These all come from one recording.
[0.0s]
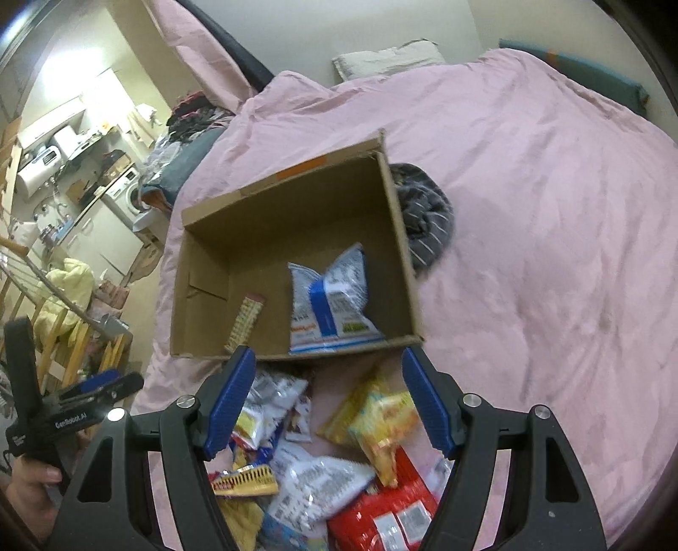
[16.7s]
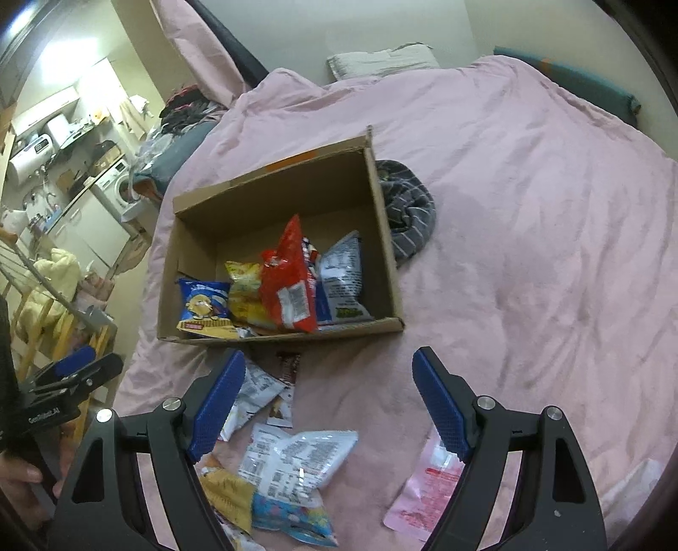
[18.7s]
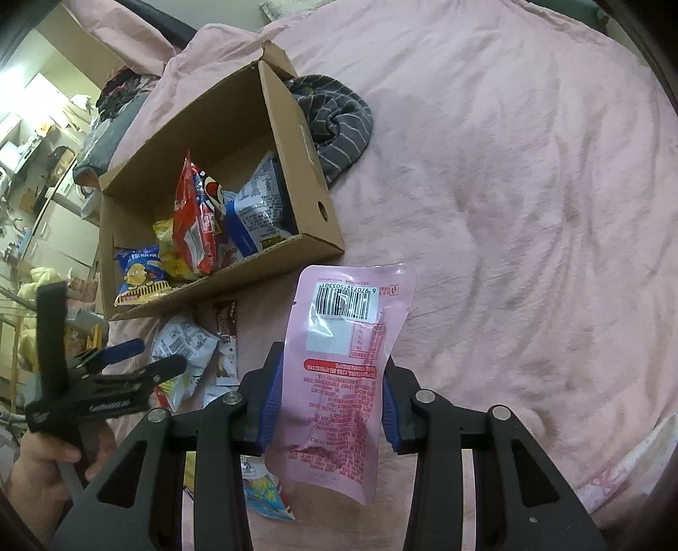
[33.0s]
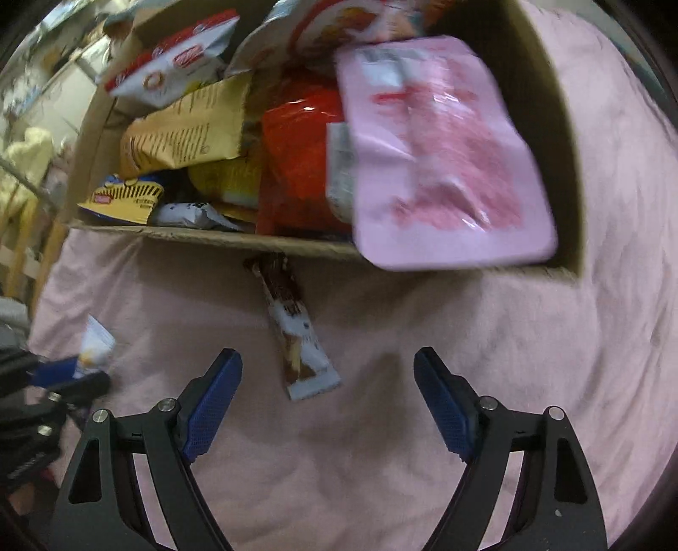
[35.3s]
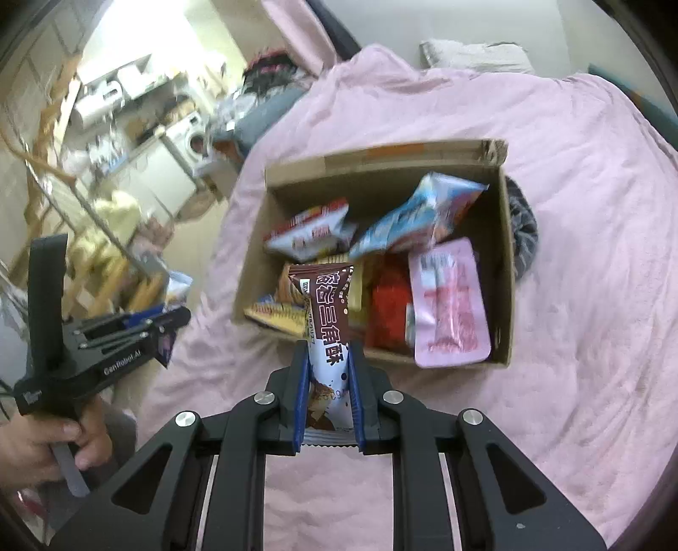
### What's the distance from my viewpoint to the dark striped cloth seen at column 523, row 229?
10.2 inches

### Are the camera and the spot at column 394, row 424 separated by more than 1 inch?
yes

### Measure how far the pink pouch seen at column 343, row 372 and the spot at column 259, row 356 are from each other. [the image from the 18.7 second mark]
5.9 inches

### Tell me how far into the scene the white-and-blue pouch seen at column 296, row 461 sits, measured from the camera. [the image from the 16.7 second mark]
7.1 inches

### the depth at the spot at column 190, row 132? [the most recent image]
87.7 inches

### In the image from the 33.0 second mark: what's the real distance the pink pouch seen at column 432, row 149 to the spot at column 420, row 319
3.8 inches

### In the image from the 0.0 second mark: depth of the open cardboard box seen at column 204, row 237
14.0 inches

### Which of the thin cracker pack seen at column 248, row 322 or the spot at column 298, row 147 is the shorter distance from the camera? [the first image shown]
the thin cracker pack seen at column 248, row 322

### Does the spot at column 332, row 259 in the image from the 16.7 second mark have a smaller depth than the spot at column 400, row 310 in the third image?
no

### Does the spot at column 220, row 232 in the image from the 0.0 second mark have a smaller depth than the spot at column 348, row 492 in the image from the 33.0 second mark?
no

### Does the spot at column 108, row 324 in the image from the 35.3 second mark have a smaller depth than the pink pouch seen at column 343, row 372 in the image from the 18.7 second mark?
no

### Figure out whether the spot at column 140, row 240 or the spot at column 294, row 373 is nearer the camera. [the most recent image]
the spot at column 294, row 373

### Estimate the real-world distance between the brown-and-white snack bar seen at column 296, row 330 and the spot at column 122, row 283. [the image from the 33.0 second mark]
6.7 inches

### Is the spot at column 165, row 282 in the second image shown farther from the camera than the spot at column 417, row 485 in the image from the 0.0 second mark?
yes

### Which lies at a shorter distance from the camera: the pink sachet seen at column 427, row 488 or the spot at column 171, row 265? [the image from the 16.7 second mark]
the pink sachet seen at column 427, row 488

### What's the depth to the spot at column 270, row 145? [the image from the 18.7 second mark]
10.8 inches

